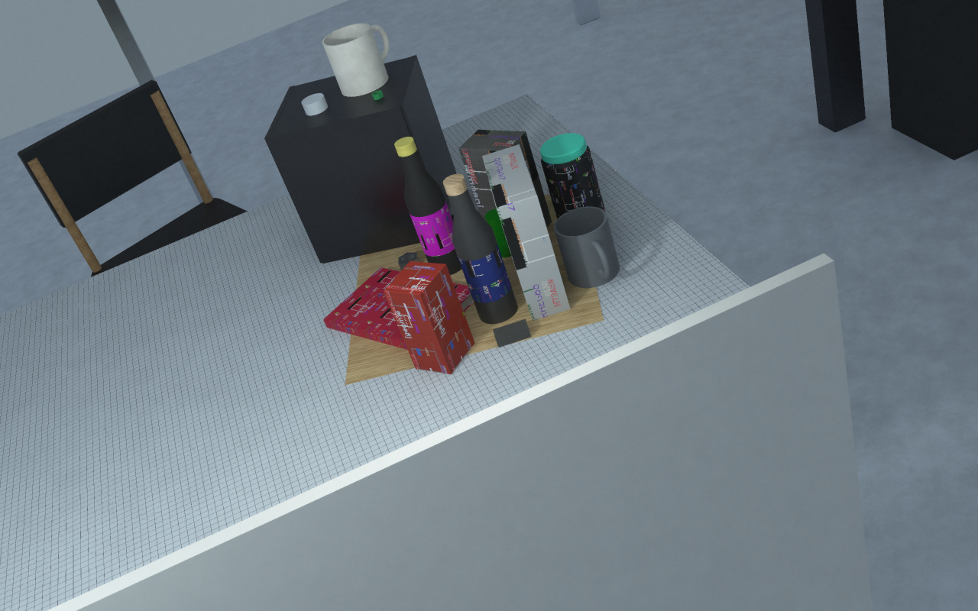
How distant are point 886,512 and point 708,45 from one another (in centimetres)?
246.4

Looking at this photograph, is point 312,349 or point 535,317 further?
point 312,349

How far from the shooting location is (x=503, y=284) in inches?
59.79

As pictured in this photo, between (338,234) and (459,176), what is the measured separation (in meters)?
0.417

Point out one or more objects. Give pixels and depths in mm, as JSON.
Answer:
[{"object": "bottle", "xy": [479, 256], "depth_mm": 1478}, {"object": "mug", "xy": [587, 250], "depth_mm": 1513}]

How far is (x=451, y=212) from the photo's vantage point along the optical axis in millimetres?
1781

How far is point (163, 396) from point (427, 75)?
3281mm

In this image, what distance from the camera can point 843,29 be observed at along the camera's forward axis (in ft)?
10.410

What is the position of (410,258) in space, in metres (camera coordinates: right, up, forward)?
(-0.130, 0.078, 1.746)

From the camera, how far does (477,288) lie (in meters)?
1.512

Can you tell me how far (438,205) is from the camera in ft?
5.324

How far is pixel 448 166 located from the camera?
1.881 metres

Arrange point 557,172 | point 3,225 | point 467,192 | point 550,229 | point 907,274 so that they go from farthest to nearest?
1. point 3,225
2. point 907,274
3. point 550,229
4. point 557,172
5. point 467,192

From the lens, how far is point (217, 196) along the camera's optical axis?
4.280 meters

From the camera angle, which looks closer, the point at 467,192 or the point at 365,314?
the point at 467,192

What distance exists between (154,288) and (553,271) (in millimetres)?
838

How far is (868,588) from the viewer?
1.536 metres

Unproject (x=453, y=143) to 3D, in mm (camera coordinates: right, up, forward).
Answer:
(-70, 318, 2072)
